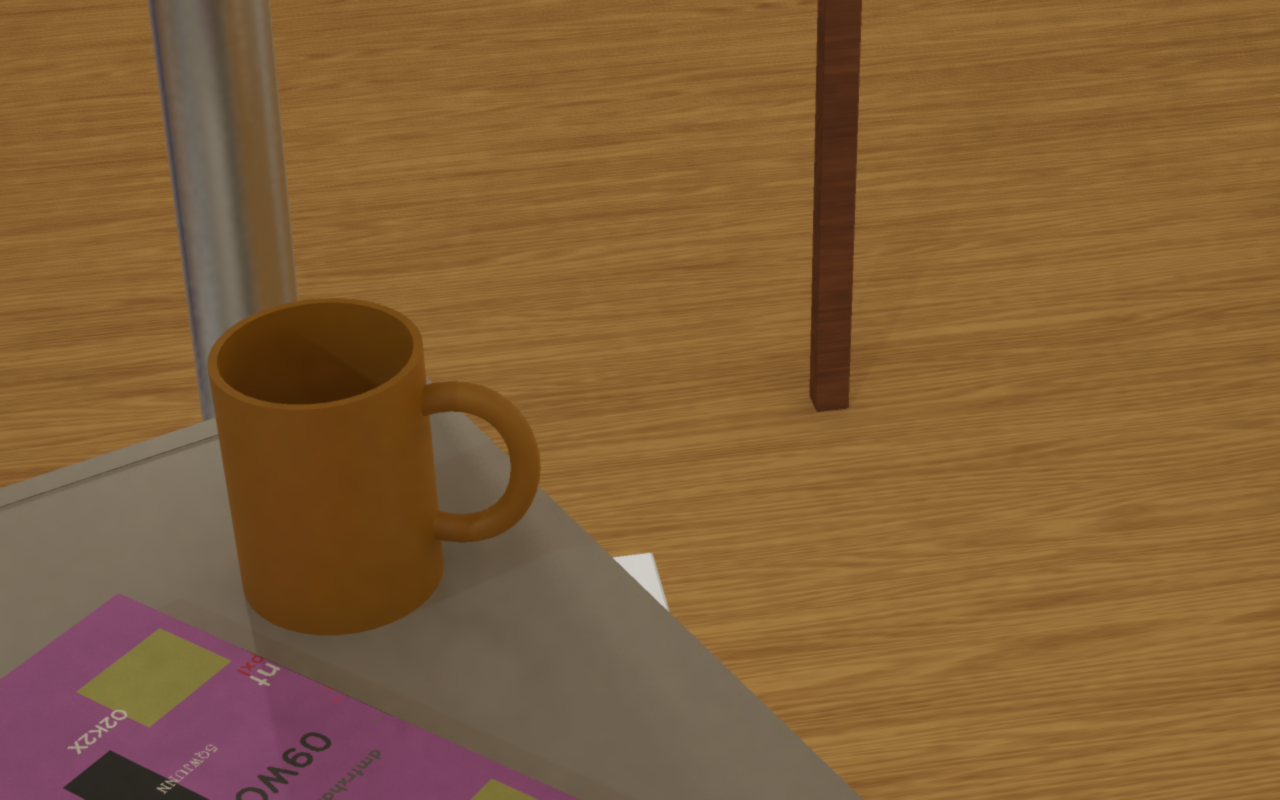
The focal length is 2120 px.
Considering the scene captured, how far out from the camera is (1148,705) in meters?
2.733

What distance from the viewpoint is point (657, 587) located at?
145.9 cm

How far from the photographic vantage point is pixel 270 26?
91.8 cm

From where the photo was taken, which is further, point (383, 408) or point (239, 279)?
point (239, 279)

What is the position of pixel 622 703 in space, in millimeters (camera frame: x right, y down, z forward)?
(-6, 96, 671)

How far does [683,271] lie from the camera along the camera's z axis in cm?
372.8

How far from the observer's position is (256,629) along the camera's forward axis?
70.7cm

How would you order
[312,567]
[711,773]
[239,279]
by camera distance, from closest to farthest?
[711,773] < [312,567] < [239,279]

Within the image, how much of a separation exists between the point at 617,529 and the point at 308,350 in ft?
7.800

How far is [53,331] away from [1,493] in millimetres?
2937

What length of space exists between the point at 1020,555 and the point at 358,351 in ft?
7.835

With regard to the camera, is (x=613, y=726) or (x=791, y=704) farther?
(x=791, y=704)

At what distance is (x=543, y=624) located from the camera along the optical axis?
0.705 metres

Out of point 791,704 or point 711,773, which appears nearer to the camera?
point 711,773

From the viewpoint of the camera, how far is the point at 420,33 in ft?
15.283

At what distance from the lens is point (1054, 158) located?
4063 mm

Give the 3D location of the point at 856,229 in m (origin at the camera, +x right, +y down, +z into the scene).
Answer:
(0.393, -0.310, 3.842)

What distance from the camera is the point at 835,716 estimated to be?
2.731m

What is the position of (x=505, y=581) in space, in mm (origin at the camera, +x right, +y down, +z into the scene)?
(-46, 62, 725)

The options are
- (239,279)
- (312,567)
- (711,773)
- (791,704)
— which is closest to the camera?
(711,773)

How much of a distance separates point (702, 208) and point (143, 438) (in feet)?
3.798

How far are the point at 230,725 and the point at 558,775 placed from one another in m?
0.102

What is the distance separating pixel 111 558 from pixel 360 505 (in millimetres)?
117
